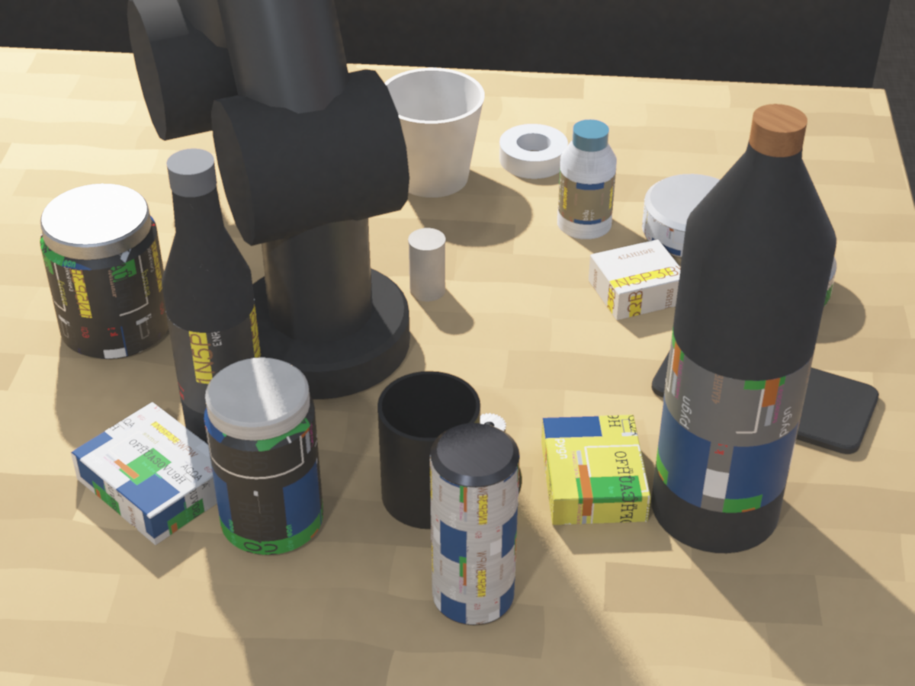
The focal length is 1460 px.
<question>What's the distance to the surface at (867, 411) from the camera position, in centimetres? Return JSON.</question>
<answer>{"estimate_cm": 106.8}</answer>
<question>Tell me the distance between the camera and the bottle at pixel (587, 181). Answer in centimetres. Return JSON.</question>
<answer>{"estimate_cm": 120.5}</answer>
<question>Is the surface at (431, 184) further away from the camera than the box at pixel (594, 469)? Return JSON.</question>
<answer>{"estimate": true}</answer>
